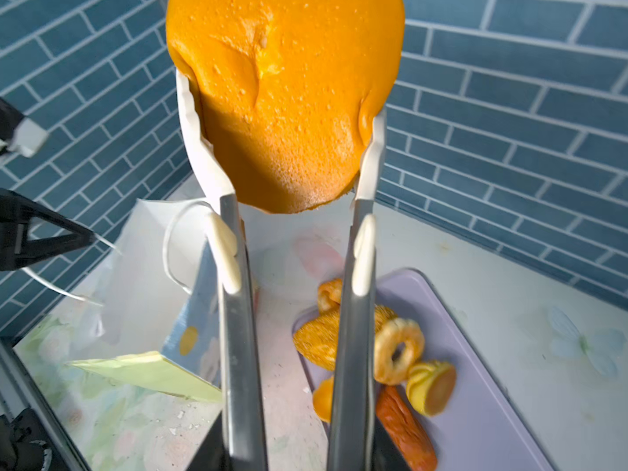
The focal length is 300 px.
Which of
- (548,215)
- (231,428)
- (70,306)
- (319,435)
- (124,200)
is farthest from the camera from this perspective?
(124,200)

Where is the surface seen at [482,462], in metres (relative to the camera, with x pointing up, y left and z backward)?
(-0.304, -0.238, -0.427)

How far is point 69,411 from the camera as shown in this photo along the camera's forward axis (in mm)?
506

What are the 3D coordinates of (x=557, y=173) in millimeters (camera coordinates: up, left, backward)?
(83, -348, -462)

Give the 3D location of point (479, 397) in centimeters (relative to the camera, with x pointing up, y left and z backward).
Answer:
(-23.8, -25.5, -47.3)

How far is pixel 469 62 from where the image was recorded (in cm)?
43.6

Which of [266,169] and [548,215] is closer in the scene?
[266,169]

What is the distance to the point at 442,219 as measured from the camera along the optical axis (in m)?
0.650

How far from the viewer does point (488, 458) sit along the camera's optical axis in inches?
16.91

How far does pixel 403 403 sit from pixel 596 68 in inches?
18.00

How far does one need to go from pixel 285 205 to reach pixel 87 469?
25.03 inches

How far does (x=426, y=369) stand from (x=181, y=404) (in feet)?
1.363

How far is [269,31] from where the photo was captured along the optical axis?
12.6cm

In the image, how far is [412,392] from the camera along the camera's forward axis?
42.8 centimetres

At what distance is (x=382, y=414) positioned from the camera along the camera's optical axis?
1.422ft

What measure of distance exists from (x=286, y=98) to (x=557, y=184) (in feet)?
1.649

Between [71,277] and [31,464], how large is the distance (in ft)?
1.289

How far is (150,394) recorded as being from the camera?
0.511 m

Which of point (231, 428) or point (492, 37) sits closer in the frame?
point (231, 428)

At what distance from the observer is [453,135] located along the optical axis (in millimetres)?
517

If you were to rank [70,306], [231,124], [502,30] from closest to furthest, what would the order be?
[231,124] < [502,30] < [70,306]

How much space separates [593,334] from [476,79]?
431 millimetres
